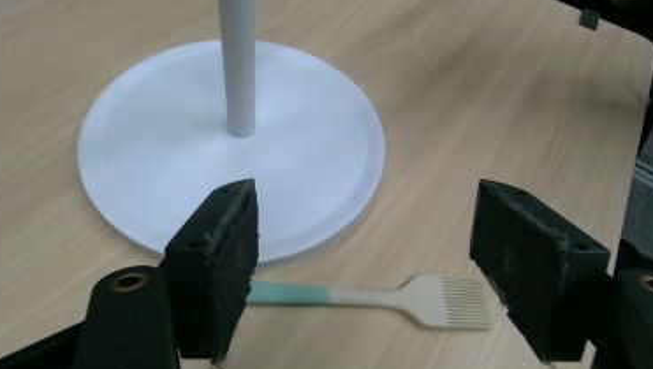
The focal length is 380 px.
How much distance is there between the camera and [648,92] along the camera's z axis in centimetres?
38.8

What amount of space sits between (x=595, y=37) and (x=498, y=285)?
48.5 cm

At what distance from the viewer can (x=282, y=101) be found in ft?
0.978

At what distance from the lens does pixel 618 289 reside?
6.4 cm

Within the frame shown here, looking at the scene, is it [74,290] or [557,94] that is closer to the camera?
[74,290]

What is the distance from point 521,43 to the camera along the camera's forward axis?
411 millimetres

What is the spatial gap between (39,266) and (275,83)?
19.8 cm

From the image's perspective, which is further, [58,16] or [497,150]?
[58,16]

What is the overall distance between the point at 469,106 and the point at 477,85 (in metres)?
0.035

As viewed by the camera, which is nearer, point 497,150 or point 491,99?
point 497,150

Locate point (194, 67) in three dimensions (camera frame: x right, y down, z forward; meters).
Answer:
(-0.106, -0.094, 0.307)

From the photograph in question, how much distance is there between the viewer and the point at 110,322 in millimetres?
58

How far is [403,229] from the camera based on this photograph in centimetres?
25.6

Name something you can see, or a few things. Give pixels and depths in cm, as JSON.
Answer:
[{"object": "flat brush", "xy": [374, 297], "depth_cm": 22.0}]

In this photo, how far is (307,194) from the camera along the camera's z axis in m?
0.251

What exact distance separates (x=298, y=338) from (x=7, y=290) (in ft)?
0.509

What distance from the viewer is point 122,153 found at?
25.1cm

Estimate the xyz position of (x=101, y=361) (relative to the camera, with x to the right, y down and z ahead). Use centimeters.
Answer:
(-3.0, 2.4, 5.1)
